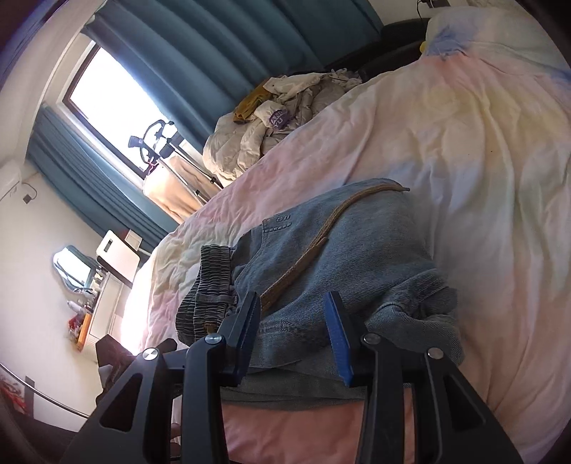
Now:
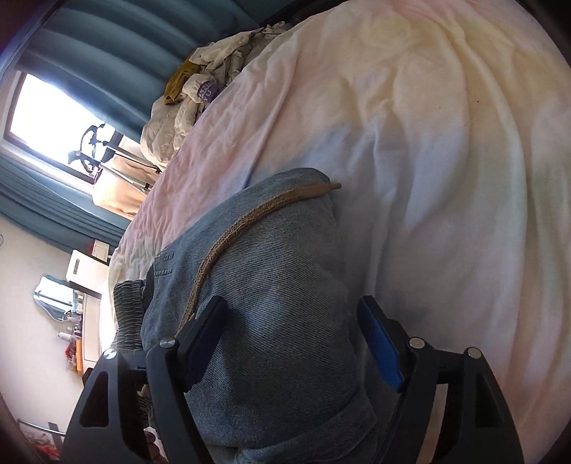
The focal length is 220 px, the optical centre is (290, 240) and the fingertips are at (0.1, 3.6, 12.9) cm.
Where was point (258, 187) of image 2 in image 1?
[362, 182]
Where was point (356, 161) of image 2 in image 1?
[419, 181]
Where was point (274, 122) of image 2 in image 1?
[362, 152]
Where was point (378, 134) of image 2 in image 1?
[432, 167]
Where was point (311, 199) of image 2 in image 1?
[396, 191]
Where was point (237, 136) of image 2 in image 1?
[330, 156]
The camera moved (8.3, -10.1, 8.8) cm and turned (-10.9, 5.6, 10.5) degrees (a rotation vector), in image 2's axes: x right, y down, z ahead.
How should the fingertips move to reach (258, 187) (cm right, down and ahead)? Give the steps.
Match in image 1: (362, 182)
Lens distortion: too large to triangulate
Depth by eye ≈ 16.3 cm
Right of the camera = (x − centre x) × depth / focal length = (258 − 290) × 16.3 / 220 = -2.4 cm
Down from the camera = (y − centre y) × depth / focal length = (187 − 240) × 16.3 / 220 = -3.9 cm
From the fingertips = (right, down, depth) − fingertips = (-2.4, -3.9, 16.3) − (0.1, 3.6, 12.9) = (-2.5, -7.5, 3.4) cm
Between the fingers? no
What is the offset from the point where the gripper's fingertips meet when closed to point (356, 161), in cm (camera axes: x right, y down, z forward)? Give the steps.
Match in image 1: (419, 181)
Lens distortion: too large to triangulate
Depth by eye ≈ 18.2 cm
Right of the camera ≈ 5.9 cm
Down from the camera ≈ -7.1 cm
From the fingertips = (right, down, depth) − fingertips = (5.9, -7.1, 18.2) − (0.1, 3.6, 12.9) = (5.8, -10.7, 5.3) cm
Between the fingers? no
